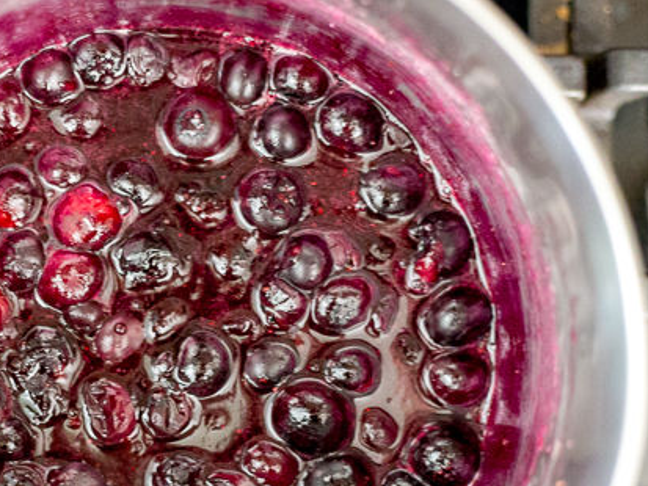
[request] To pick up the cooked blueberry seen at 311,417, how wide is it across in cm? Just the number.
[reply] 1.6
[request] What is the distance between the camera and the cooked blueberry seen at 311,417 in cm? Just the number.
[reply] 24.9
